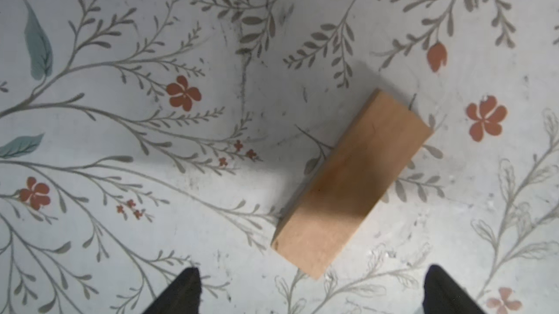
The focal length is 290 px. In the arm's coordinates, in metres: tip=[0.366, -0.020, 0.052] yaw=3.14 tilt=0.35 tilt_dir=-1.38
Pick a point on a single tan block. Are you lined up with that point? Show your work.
Single tan block: pixel (354, 184)
Where the gripper would land: (314, 240)
Gap right in the picture ~ 0.015 m
Gap up in the picture ~ 0.023 m
Picture right, in the arm's axes = (cos(yaw), sin(yaw)) = (cos(3.14), sin(3.14)) = (-1.000, 0.002)
Picture up, in the arm's axes = (-sin(yaw), cos(yaw)) = (-0.002, -1.000)
Move = gap right * picture right + gap up * picture up = 0.015 * (-1.000, 0.002) + 0.023 * (-0.002, -1.000) = (-0.015, -0.023) m
Goal = tip + move = (0.366, -0.020) + (-0.015, -0.023) = (0.351, -0.043) m
Distance to move = sqrt((-0.015)**2 + (-0.023)**2) = 0.027 m
Lined up (within 0.02 m)? 0.027 >= 0.02, so no
